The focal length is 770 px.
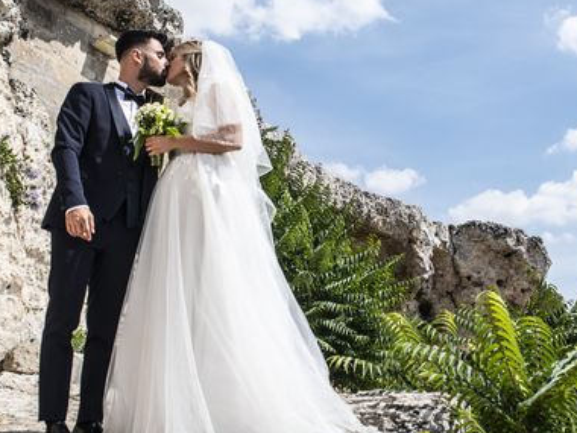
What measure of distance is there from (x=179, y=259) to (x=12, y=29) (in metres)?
4.56

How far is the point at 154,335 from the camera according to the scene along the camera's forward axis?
456cm

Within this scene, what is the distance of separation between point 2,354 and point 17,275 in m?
0.73

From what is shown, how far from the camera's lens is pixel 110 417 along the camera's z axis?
15.6ft

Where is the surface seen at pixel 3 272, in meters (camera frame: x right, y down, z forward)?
(-2.55, 0.50, 7.17)

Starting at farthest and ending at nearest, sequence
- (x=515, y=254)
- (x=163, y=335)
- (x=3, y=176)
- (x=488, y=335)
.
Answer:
(x=515, y=254) → (x=3, y=176) → (x=488, y=335) → (x=163, y=335)

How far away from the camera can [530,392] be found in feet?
16.5

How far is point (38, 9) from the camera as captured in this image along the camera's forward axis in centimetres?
992

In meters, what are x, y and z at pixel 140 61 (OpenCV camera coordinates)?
(-0.98, -1.03, 5.20)

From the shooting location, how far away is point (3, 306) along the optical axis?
716cm

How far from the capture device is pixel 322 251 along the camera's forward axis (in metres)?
9.45

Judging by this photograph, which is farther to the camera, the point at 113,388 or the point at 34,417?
the point at 34,417

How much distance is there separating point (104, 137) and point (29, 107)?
3.86 metres

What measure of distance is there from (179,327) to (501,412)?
7.23ft

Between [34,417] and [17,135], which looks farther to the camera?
[17,135]

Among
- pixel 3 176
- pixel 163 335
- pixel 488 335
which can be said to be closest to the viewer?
pixel 163 335

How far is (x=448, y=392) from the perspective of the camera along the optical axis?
5.14 metres

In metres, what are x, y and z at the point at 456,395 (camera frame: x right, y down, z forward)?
(1.21, 1.29, 5.44)

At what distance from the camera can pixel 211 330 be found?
4.53 meters

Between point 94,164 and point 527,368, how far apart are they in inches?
131

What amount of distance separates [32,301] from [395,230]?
663 cm

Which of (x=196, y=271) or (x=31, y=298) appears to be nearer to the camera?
(x=196, y=271)

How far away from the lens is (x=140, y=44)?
5.19m
